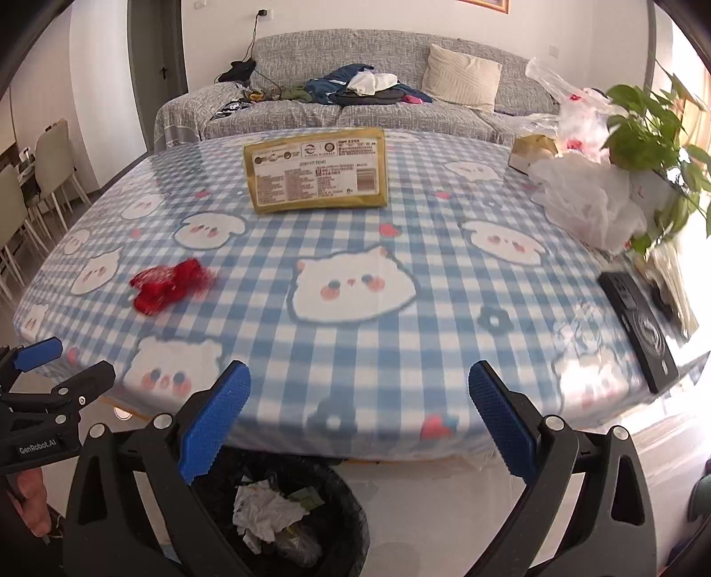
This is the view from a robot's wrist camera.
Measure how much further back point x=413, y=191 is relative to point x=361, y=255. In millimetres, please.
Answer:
Around 87 mm
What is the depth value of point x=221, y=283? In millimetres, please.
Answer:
Around 223 mm
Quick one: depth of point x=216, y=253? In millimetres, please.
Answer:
Around 250 mm
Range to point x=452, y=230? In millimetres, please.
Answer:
Around 283 mm
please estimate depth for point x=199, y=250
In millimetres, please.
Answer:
Around 253 mm
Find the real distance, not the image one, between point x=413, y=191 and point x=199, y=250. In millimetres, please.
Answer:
Around 268 mm
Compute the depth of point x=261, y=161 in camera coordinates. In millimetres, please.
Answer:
Around 261 mm
